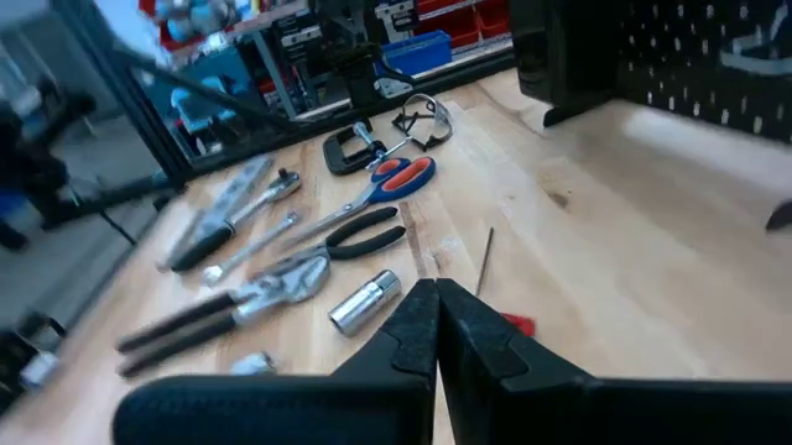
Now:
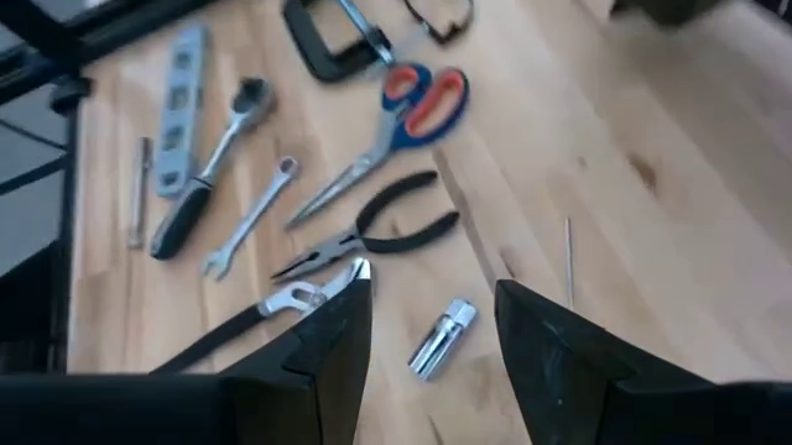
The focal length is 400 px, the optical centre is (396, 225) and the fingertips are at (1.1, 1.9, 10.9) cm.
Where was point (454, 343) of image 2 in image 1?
[374, 304]
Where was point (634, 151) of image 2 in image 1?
[552, 189]
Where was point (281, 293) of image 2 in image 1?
[252, 284]
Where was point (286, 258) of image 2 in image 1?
[266, 266]
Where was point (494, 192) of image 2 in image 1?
[438, 220]
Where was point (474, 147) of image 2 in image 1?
[431, 198]
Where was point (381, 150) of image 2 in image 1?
[361, 201]
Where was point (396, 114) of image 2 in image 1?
[378, 183]
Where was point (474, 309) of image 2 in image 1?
[397, 277]
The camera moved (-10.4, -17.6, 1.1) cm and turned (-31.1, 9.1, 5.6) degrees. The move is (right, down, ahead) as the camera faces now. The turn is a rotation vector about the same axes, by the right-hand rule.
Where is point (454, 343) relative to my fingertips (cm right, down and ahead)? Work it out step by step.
Same point in image 1: (374, 304)
Lens distortion: small
With the camera's turn undone = (374, 304) rotated by (31.1, -9.1, -5.6) degrees = (302, 85)
Parallax in y = 85 - 343 = -258 px
Pixels from centre = 85 - 225 = -140 px
Depth = (focal length * move down - pixels from centre * move ahead) / parallax = (400 * (-17.6) - (-140) * 1.1) / (-258) = (-7040 - (-154)) / (-258) = -6886 / (-258) = 26.7 cm
Right of the camera = (x - centre x) * depth / focal length = (454 - 396) * 26.7 / 400 = 3.9 cm
Down from the camera = (y - centre y) * depth / focal length = (343 - 225) * 26.7 / 400 = 7.9 cm
From the fingertips = (right, down, depth) - fingertips = (3.9, 7.9, 26.7) - (1.1, 1.9, 10.9) = (2.8, 6.0, 15.8) cm
Would the fingertips close on that exact spot? no
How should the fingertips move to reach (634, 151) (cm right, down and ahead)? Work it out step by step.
Same point in image 1: (552, 189)
Lens distortion: small
With the camera's turn undone = (552, 189) rotated by (31.1, -9.1, -5.6) degrees = (492, -75)
Parallax in y = -75 - 151 = -226 px
Pixels from centre = -75 - 225 = -300 px
Depth = (focal length * move down - pixels from centre * move ahead) / parallax = (400 * (-17.6) - (-300) * 1.1) / (-226) = (-7040 - (-330)) / (-226) = -6710 / (-226) = 29.7 cm
Right of the camera ≈ 17.8 cm
Down from the camera ≈ -5.6 cm
From the fingertips = (right, down, depth) - fingertips = (17.8, -5.6, 29.7) - (1.1, 1.9, 10.9) = (16.7, -7.5, 18.8) cm
Would the fingertips close on that exact spot? no
